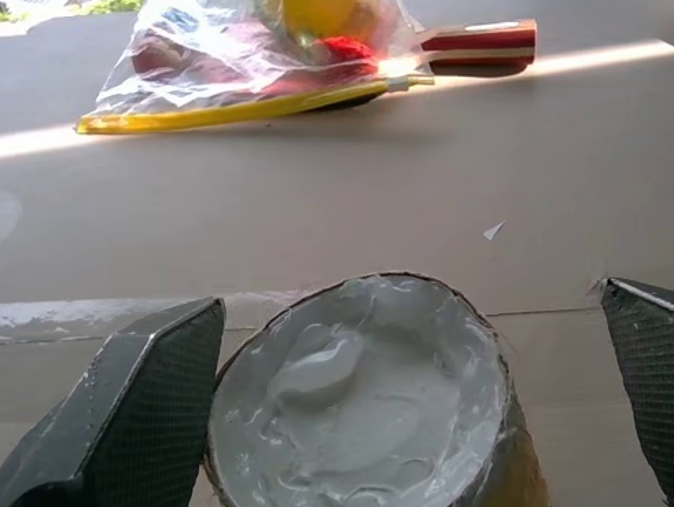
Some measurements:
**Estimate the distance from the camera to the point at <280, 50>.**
384 millimeters.

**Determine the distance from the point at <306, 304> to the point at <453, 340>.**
29 millimeters.

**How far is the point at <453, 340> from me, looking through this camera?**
96 millimeters.

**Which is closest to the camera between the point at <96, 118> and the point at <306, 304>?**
The point at <306, 304>.

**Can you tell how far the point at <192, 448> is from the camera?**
84 millimeters.

